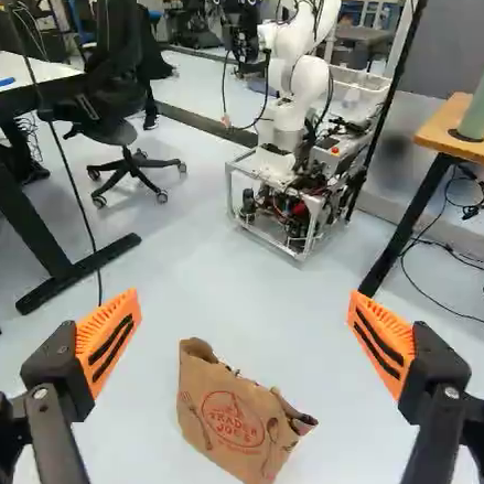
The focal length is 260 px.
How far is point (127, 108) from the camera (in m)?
1.403
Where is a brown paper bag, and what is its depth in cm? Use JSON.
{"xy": [230, 427], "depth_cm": 69.8}
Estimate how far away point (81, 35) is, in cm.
428.5
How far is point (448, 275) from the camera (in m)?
1.271
